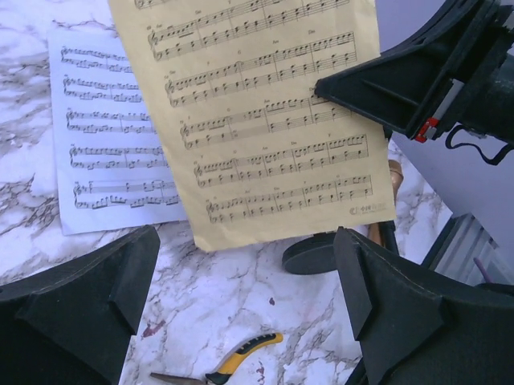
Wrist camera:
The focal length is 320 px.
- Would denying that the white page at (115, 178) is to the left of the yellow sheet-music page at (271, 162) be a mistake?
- Yes.
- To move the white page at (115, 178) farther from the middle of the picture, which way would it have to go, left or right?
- Left.
